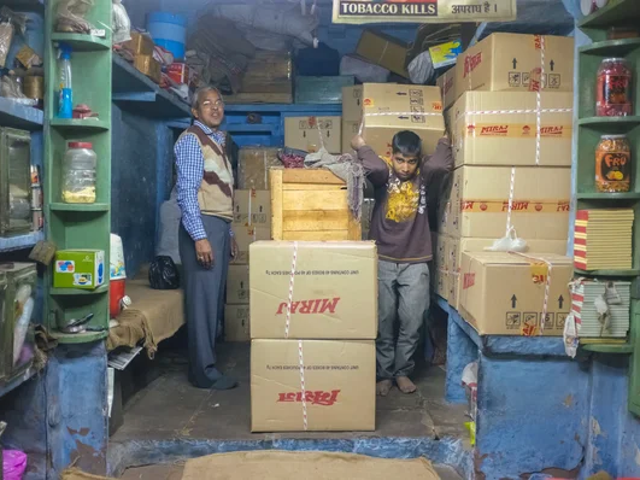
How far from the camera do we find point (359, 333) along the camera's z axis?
2.86 meters

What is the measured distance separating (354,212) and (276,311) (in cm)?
69

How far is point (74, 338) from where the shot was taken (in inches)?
106

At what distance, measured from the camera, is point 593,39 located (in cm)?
259

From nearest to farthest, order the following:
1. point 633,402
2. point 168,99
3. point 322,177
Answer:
point 633,402, point 322,177, point 168,99

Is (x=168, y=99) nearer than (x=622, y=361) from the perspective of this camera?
No

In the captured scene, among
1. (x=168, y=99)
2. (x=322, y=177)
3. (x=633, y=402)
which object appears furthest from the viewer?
(x=168, y=99)

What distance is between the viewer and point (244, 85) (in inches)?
215

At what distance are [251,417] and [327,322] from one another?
2.04ft

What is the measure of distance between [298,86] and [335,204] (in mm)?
2724

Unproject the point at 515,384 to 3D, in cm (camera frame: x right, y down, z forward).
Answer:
(87, 64, 270)

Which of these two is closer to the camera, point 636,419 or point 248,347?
point 636,419

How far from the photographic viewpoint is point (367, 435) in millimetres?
2880

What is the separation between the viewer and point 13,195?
2491 millimetres

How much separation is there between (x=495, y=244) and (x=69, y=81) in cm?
219

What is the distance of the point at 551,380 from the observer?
2.69 metres

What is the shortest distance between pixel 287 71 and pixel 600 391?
3.80 meters

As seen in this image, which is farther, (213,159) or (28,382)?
(213,159)

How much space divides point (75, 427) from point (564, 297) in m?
2.26

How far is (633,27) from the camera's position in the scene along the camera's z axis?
96.9 inches

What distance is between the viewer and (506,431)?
106 inches

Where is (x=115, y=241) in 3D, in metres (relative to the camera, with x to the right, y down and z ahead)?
(-1.04, 0.01, 3.13)

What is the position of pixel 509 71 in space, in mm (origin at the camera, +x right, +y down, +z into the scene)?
(972, -863, 3124)
